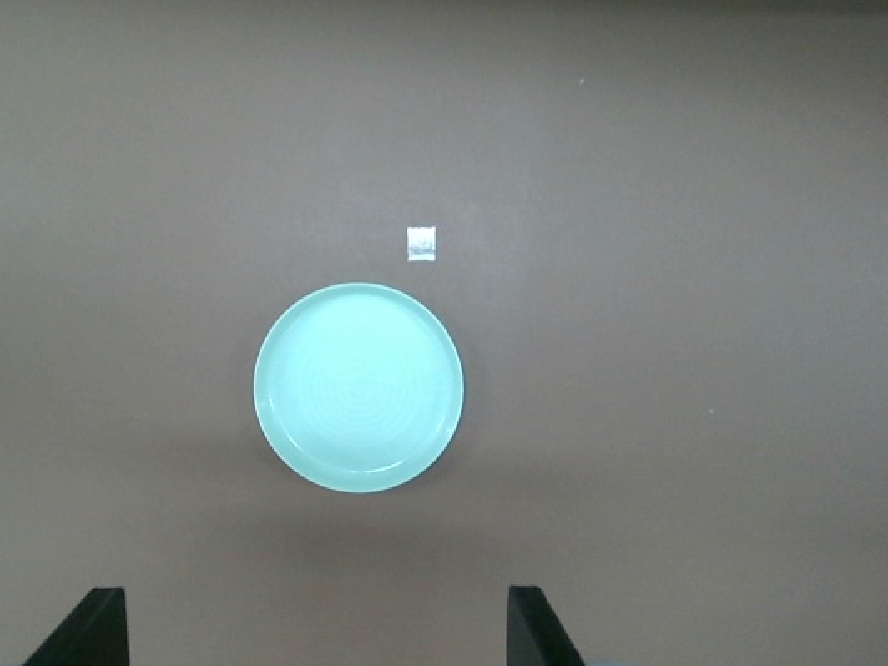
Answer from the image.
Prompt: The plate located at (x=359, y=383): still ahead of the fingertips after they advance 82 centimeters in the direction they face?
Response: No

Prompt: Which way to the plate from the tool tip, left or right?
Response: Right

